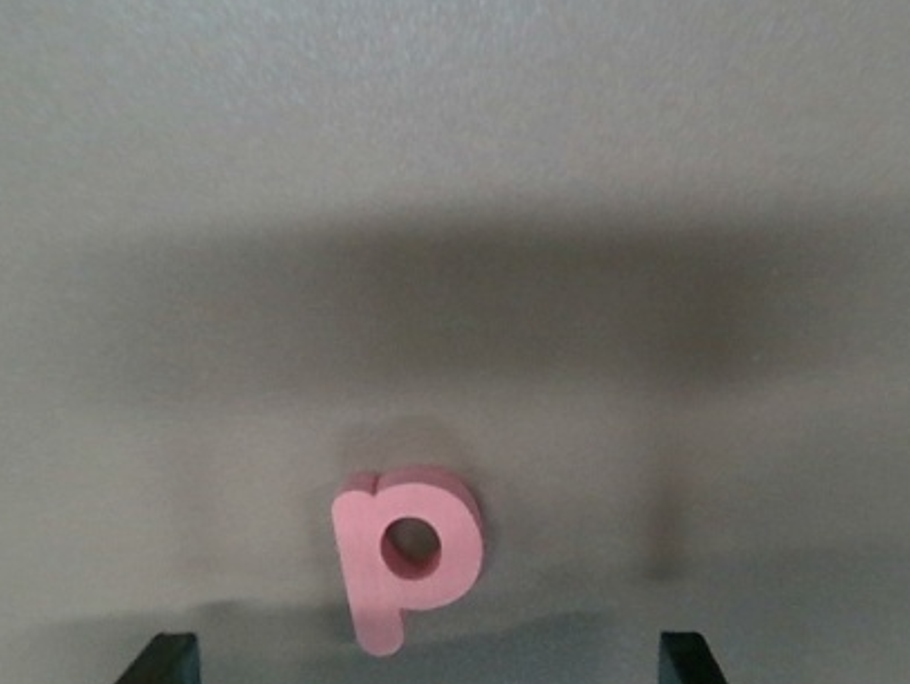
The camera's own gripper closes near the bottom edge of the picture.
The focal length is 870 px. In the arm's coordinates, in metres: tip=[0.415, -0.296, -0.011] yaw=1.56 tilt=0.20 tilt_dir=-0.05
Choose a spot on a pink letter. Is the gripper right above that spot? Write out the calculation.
Pink letter: pixel (391, 584)
Going straight down, the gripper lands at: (429, 659)
Offset right in the image ≈ -0.005 m
Offset up in the image ≈ 0.021 m
Image right, in the arm's axes = (cos(yaw), sin(yaw)) = (cos(1.56), sin(1.56)) = (0.011, 1.000)
Image up, in the arm's axes = (-sin(yaw), cos(yaw)) = (-1.000, 0.011)
Move = offset right · image right + offset up · image up = -0.005 · (0.011, 1.000) + 0.021 · (-1.000, 0.011) = (-0.021, -0.005) m
New position = tip + move = (0.415, -0.296) + (-0.021, -0.005) = (0.394, -0.301) m
Distance to move = √((-0.021)² + (-0.005)²) = 0.022 m
Lined up (within 0.02 m)? 0.022 ≥ 0.02, so no
